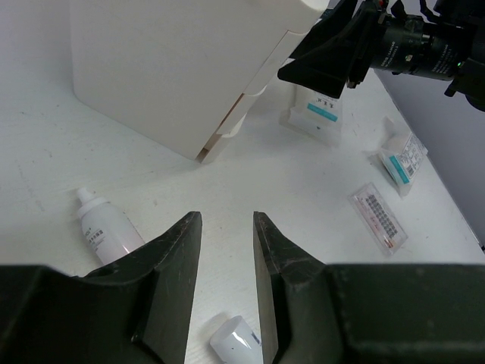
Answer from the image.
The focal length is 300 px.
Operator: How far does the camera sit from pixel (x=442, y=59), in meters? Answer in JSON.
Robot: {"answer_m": 0.316}
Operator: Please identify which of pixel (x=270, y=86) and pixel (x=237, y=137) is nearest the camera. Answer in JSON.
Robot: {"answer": "pixel (x=237, y=137)"}
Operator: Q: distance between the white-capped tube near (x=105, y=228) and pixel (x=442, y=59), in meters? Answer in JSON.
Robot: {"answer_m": 0.393}
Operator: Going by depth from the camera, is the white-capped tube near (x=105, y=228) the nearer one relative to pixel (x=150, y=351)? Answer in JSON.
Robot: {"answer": false}
